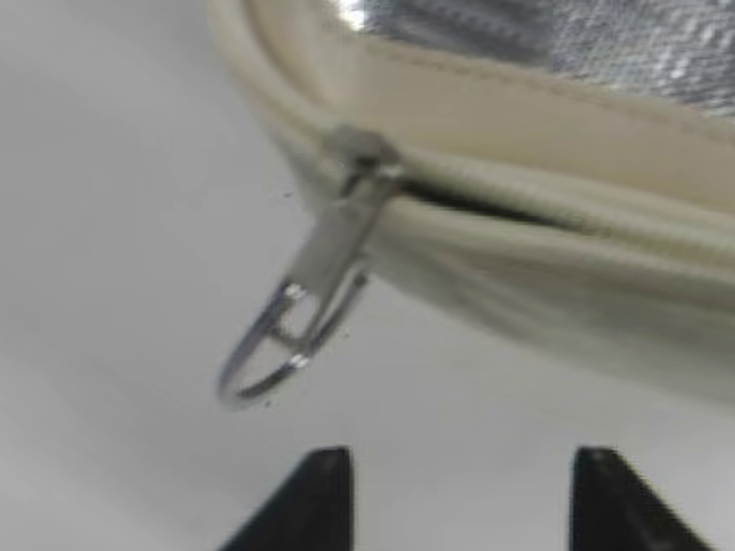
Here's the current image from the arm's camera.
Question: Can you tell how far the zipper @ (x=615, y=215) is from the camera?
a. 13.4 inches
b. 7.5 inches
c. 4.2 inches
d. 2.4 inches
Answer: c.

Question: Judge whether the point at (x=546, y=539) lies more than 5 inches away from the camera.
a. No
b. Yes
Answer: b.

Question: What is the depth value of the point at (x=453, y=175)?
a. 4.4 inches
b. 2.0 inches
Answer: a.

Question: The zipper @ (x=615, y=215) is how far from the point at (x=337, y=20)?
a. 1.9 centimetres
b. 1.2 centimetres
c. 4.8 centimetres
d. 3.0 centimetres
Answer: c.

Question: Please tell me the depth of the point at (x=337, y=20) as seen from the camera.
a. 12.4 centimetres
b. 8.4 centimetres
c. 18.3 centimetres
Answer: a.

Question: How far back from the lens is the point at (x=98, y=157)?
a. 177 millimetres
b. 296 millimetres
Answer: b.

